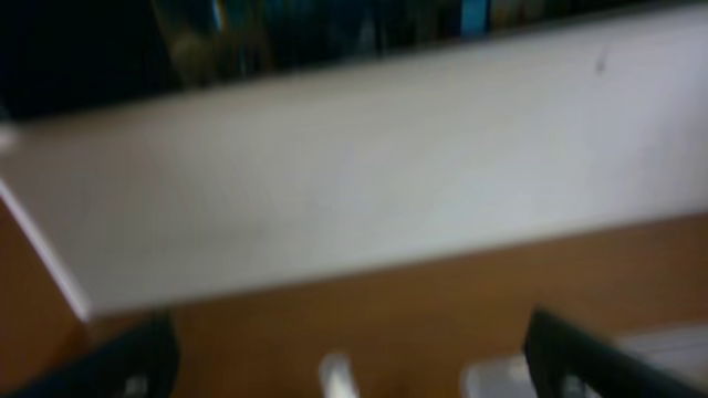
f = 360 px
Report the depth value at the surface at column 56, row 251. 677 mm.
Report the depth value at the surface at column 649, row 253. 631 mm.
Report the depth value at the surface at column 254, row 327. 624 mm.
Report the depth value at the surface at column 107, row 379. 68 mm.
